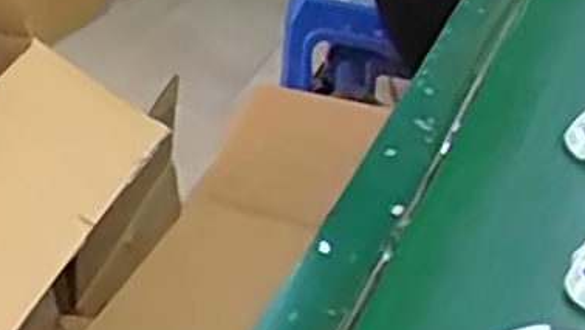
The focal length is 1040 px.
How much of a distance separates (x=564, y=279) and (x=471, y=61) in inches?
11.22

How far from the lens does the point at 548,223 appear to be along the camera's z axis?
713mm

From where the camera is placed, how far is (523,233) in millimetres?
716

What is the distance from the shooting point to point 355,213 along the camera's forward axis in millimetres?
714

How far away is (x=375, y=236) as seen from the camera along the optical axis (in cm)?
69.8

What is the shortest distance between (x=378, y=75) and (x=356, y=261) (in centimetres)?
114.8

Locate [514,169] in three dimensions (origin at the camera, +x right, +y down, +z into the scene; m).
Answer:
(0.167, 0.003, 0.784)

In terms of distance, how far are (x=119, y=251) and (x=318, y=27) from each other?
43.2 cm

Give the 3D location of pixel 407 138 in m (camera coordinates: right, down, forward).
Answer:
(0.087, -0.020, 0.784)

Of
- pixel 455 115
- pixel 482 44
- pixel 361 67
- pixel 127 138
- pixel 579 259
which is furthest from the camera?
pixel 361 67

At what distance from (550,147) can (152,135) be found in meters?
0.464

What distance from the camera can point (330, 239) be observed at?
696 millimetres

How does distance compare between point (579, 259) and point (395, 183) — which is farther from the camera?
point (395, 183)

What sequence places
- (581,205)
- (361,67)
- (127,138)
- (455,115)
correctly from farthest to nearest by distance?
(361,67)
(127,138)
(455,115)
(581,205)

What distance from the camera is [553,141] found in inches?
30.35

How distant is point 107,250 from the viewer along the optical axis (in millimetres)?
1516

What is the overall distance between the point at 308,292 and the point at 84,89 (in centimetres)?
53.8

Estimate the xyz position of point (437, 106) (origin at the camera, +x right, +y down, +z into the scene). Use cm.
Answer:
(11.3, -4.6, 81.2)

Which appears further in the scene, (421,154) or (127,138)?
(127,138)

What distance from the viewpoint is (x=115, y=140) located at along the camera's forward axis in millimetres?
1084

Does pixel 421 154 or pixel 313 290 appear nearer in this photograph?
pixel 313 290

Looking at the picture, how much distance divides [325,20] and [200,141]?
612 mm

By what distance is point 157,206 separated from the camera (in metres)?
1.511
